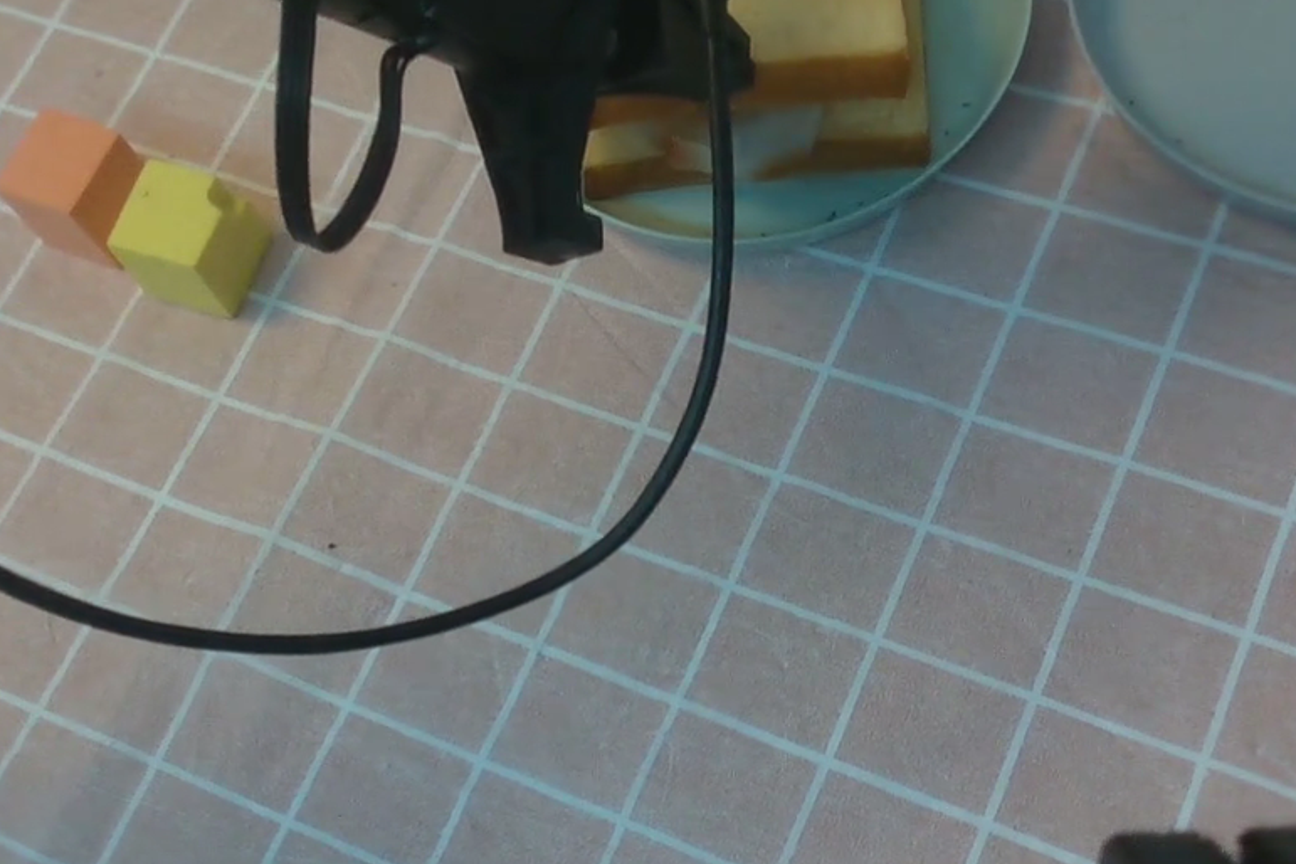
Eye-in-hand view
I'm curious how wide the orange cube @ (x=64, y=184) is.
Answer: 0.041 metres.
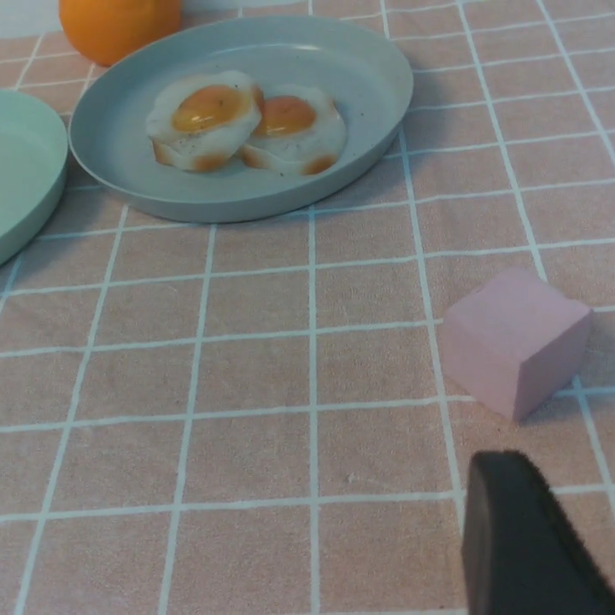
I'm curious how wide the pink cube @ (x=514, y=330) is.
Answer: 0.050 metres.
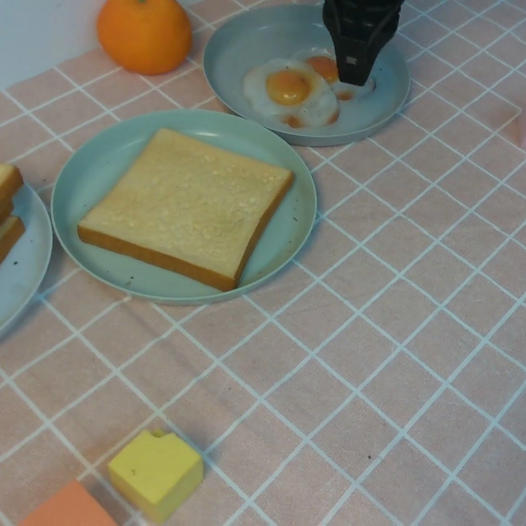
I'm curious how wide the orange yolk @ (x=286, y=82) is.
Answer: 0.039 metres.
